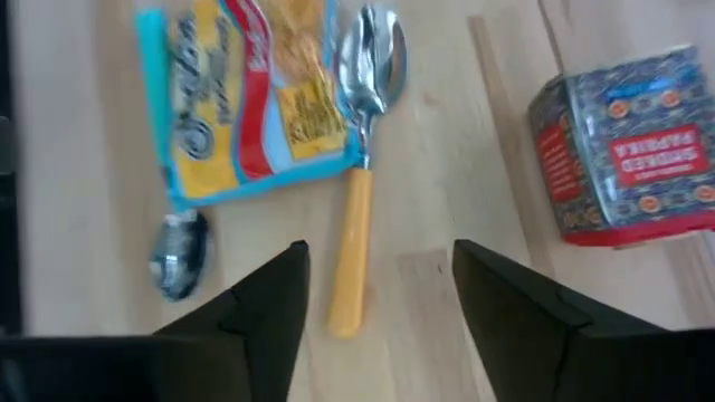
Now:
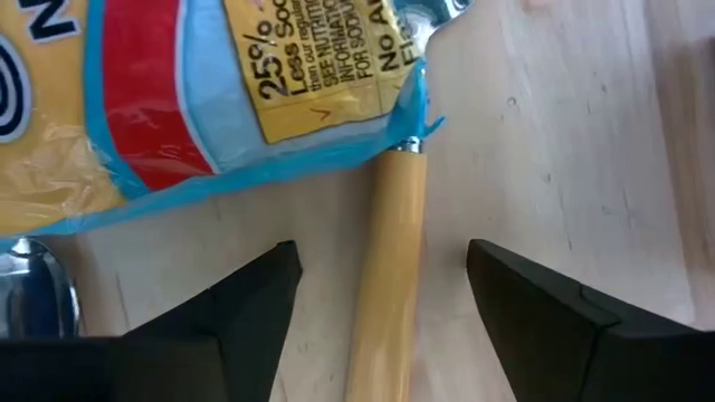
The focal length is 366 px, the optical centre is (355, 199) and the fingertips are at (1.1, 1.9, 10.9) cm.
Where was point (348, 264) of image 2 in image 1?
[335, 235]
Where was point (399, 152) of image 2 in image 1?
[356, 168]
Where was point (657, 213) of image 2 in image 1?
[503, 205]
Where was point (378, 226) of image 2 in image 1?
[348, 205]
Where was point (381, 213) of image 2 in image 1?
[349, 199]
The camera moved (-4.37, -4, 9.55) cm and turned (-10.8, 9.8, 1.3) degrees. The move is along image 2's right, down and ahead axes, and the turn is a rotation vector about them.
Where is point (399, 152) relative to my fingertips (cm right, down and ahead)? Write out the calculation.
In image 1: (356, 168)
Lens distortion: small
Without the rotation = (356, 168) rotated by (10.8, -9.8, -1.3) degrees = (290, 96)
Shift in x = 290 − 399 = -109 px
Pixels from centre = 290 − 355 = -65 px
Depth = (focal length × move right − pixels from centre × move ahead) ÷ shift = (366 × (-4.37) − (-65) × 9.55) ÷ (-109) = (-1599.42 − (-620.75)) ÷ (-109) = -978.67 ÷ (-109) = 9.0 cm
Right of the camera = (x − centre x) × depth ÷ focal length = (399 − 355) × 9.0 ÷ 366 = 1.1 cm
Down from the camera = (y − centre y) × depth ÷ focal length = (152 − 199) × 9.0 ÷ 366 = -1.2 cm
Offset = (right, down, depth) − fingertips = (1.1, -1.2, 9.0) − (1.1, 1.9, 10.9) = (0.0, -3.1, -1.9) cm
Between the fingers? no
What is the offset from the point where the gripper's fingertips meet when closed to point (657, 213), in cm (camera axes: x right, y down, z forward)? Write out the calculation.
In image 1: (503, 205)
Lens distortion: small
Without the rotation = (503, 205) rotated by (10.8, -9.8, -1.3) degrees = (435, 134)
Shift in x = 435 − 657 = -222 px
Pixels from centre = 435 − 355 = 80 px
Depth = (focal length × move right − pixels from centre × move ahead) ÷ shift = (366 × (-4.37) − 80 × 9.55) ÷ (-222) = (-1599.42 − 764) ÷ (-222) = -2363.42 ÷ (-222) = 10.6 cm
Right of the camera ≈ 8.9 cm
Down from the camera ≈ 0.4 cm
Offset = (right, down, depth) − fingertips = (8.9, 0.4, 10.6) − (1.1, 1.9, 10.9) = (7.8, -1.5, -0.3) cm
Between the fingers? no
